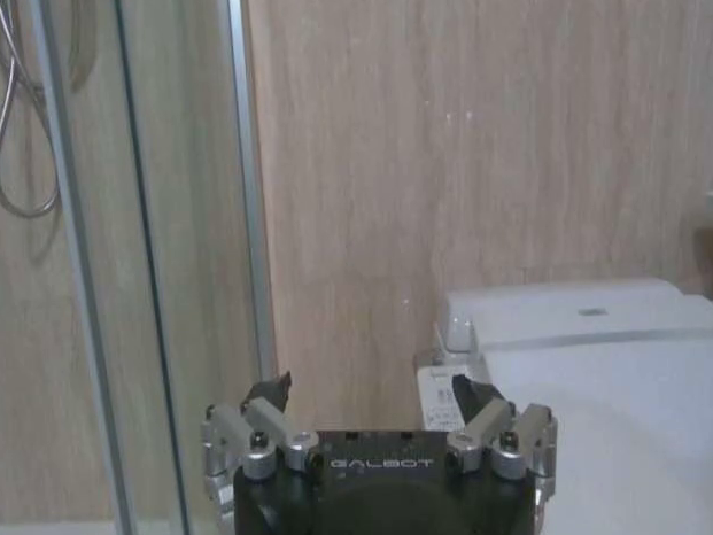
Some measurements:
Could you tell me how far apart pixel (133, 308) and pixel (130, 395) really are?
Somewhere around 155 mm.
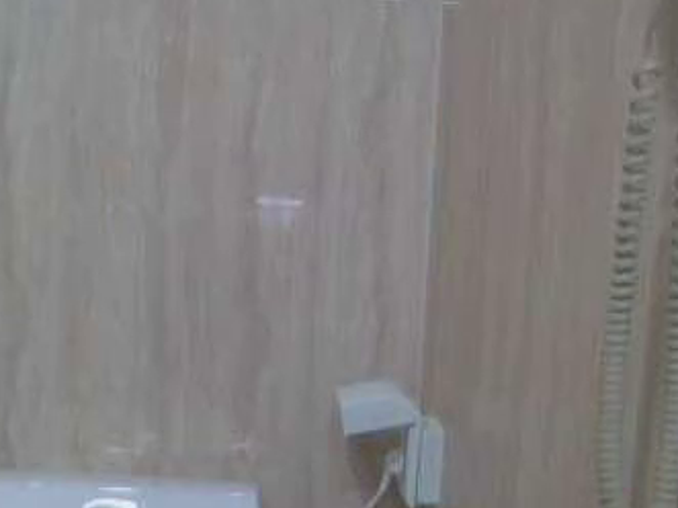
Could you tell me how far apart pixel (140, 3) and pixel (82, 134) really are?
Somewhere around 191 mm.
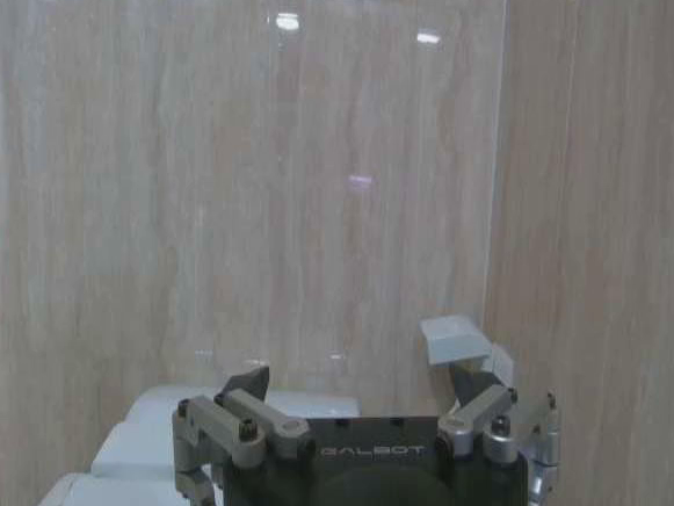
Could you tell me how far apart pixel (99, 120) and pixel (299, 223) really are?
Somewhere around 439 mm.
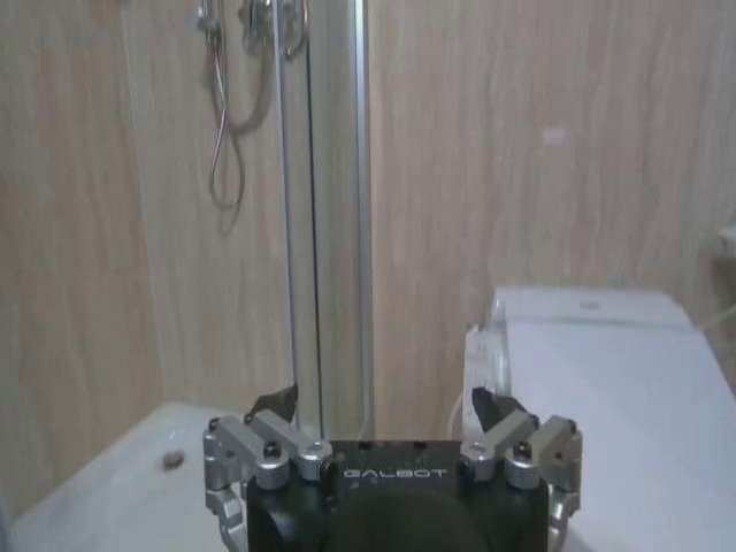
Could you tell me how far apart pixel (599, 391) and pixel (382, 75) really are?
Somewhere around 825 mm.
